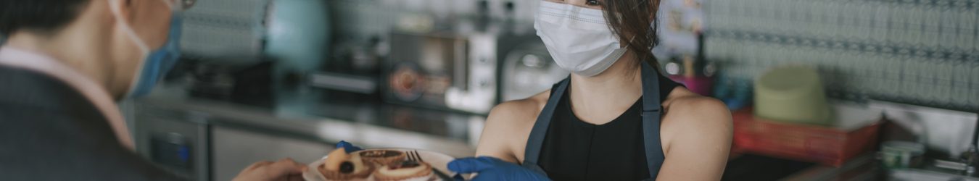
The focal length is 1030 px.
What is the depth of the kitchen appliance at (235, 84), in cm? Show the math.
Edge pixels: (187, 83), (272, 83)
Actual size ~ 33.7 cm
Apparent size = 272 - 187 = 85 px
Depth = focal length * actual size / apparent size = 1030 * 33.7 / 85 = 408.4 cm
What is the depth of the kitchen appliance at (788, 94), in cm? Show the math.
Edge pixels: (753, 107), (831, 107)
Actual size ~ 23.1 cm
Apparent size = 831 - 753 = 78 px
Depth = focal length * actual size / apparent size = 1030 * 23.1 / 78 = 305.0 cm
